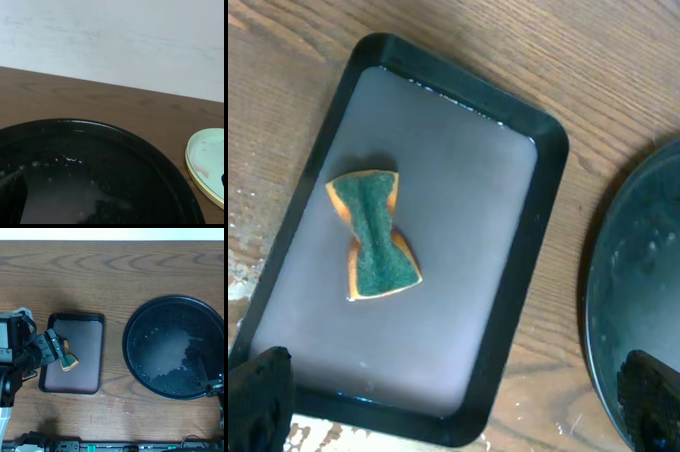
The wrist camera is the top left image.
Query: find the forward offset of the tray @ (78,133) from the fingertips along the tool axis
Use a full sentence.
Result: To be level with the tray @ (78,133), the gripper must still advance 25.7 cm.
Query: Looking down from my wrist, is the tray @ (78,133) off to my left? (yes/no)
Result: yes
